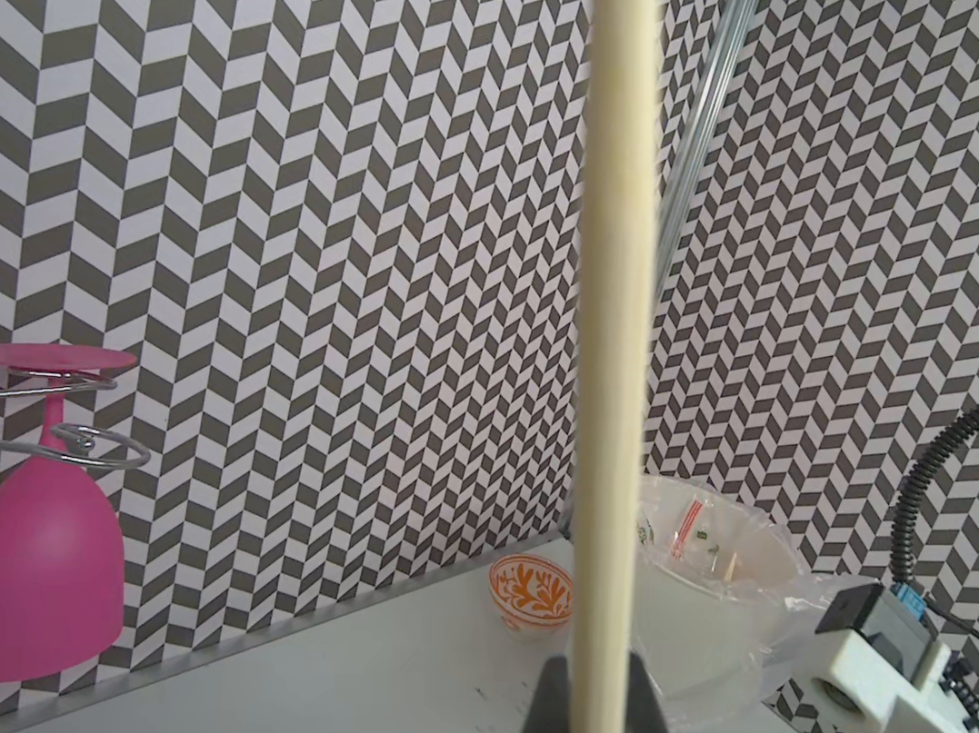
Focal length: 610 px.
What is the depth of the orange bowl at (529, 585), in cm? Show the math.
Actual size ≈ 9.3 cm
Edges: (530, 554), (530, 634)
Size in the image = 634 - 554 = 80 px
Distance = focal length * actual size / size in the image = 610 * 9.3 / 80 = 70.9 cm
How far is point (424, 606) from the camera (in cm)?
69.4
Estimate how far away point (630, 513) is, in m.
0.06
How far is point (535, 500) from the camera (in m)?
0.88
